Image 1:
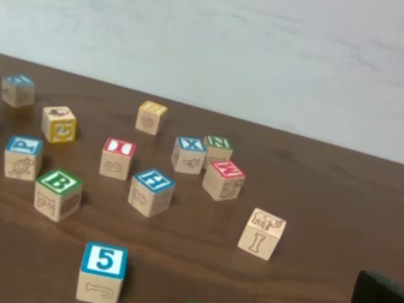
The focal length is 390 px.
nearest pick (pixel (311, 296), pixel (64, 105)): Pixel (311, 296).
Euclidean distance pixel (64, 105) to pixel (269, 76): 29 cm.
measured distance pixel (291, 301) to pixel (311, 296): 2 cm.
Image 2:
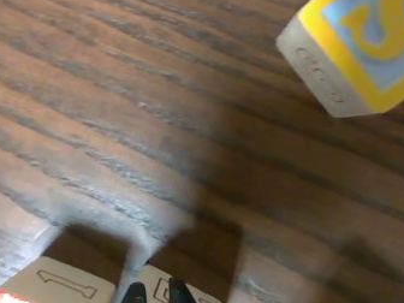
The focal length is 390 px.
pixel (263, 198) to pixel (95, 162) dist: 5 cm.
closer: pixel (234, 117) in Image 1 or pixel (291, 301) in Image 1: Pixel (291, 301) in Image 1.
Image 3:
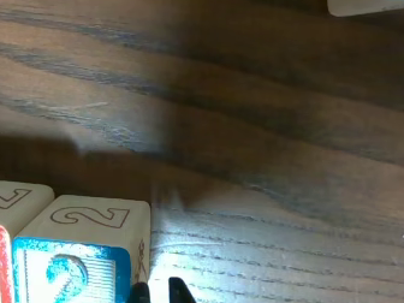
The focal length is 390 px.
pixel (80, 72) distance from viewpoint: 11 cm.
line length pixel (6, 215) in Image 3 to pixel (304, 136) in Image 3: 8 cm.
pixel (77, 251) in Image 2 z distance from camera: 13 cm.
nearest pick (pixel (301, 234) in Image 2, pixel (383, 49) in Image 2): Pixel (383, 49) in Image 2.
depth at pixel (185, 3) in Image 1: 55 cm.
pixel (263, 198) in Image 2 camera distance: 12 cm.
